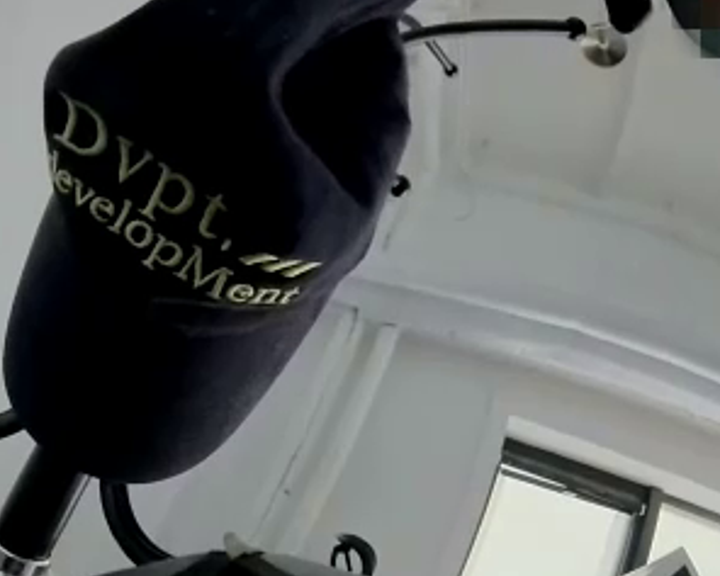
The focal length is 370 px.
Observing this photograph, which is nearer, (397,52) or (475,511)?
(397,52)

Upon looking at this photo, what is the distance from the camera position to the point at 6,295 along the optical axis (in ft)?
1.618

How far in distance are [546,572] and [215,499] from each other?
1.588m

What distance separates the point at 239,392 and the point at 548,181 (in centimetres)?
261.5

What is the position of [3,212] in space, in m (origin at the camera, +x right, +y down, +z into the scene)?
(-0.625, -0.184, 0.478)

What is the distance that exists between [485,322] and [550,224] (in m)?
0.933

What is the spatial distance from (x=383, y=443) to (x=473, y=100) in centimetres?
193.2

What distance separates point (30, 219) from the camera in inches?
21.10

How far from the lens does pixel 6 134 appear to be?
465mm

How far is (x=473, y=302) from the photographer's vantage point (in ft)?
4.876

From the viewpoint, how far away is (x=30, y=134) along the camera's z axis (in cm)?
51.4

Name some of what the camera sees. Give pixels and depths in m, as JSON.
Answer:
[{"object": "navy cap", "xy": [205, 219], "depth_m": 0.085}]

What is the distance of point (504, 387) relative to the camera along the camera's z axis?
1.678 metres

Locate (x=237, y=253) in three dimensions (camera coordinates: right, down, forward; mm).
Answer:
(-29, -9, 86)

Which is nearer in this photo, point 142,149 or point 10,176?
point 142,149

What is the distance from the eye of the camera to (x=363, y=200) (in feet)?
0.332

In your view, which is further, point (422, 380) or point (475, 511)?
point (422, 380)

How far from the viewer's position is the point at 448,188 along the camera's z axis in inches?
85.44
